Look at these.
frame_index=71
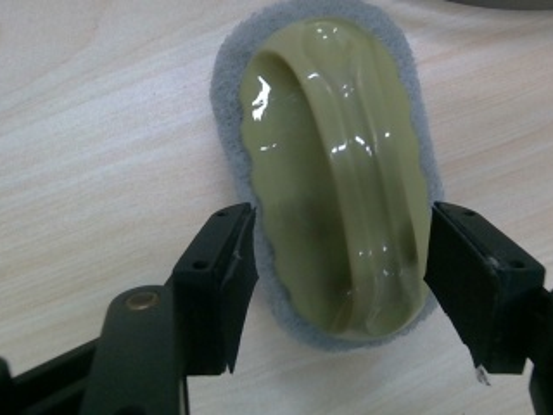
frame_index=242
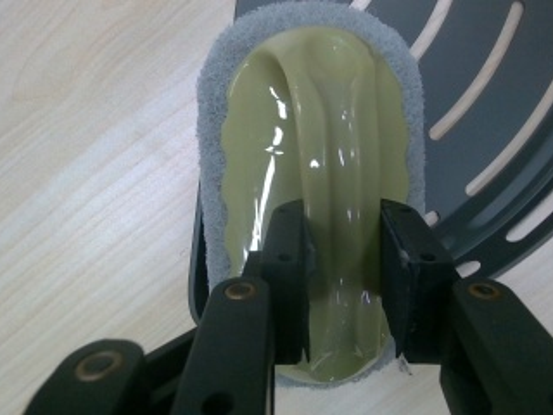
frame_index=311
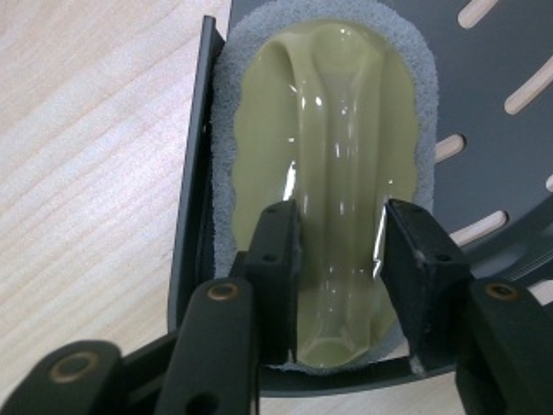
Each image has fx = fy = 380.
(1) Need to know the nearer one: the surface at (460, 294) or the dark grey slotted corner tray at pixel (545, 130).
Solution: Going with the surface at (460, 294).
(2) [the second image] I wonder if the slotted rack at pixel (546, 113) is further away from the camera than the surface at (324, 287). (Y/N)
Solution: Y
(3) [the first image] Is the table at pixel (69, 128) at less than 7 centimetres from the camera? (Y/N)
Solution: N
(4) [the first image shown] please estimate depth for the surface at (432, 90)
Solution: It's 16.2 centimetres away.
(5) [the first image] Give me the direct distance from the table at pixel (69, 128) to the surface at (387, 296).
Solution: Roughly 13.6 centimetres in a straight line.
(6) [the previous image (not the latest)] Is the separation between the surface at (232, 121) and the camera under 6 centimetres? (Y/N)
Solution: N
